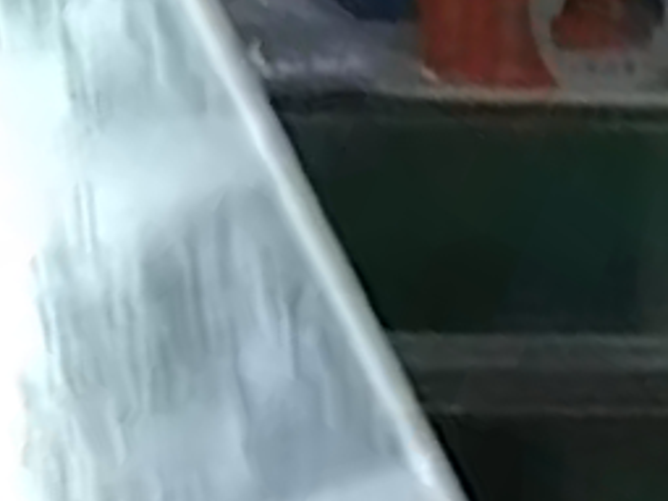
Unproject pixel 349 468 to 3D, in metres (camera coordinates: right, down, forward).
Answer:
(0.002, 0.020, 0.149)

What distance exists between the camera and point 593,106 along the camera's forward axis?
1442 mm

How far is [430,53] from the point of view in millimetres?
1533

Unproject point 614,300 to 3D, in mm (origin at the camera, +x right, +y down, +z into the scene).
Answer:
(315, 57, 1786)

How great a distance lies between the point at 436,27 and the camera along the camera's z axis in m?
1.53

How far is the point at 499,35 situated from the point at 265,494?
51.73 inches

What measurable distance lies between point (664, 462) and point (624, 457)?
1.85 inches

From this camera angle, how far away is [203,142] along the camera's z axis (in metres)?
0.16

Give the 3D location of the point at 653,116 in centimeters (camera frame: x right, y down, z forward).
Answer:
(29.5, -12.4, 146.1)

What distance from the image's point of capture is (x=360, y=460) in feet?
0.49

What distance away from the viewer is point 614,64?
1.43m

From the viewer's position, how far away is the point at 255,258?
15.4cm

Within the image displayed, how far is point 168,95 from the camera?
161 mm

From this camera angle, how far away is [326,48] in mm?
1406
